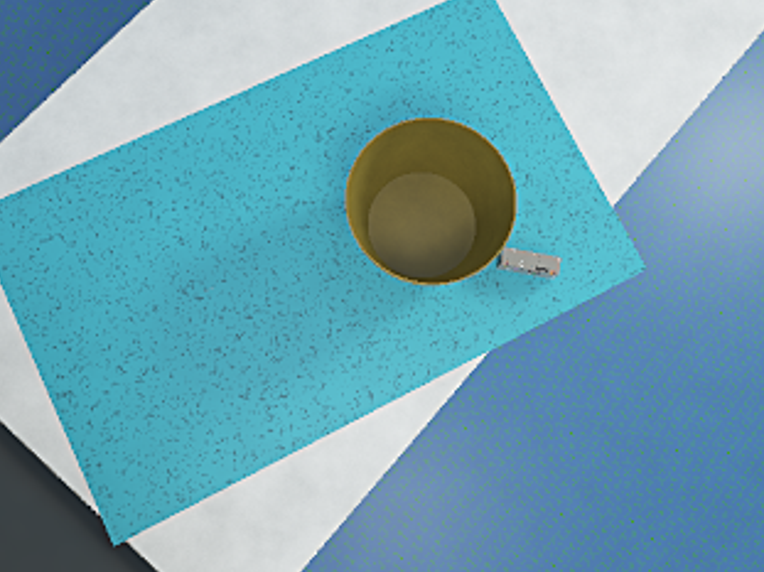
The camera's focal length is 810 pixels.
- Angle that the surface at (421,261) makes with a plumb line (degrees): 89
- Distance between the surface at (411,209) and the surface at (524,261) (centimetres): 15.0
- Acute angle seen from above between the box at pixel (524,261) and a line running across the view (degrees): 10
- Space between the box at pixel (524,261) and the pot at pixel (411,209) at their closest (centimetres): 2.3
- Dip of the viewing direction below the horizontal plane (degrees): 82
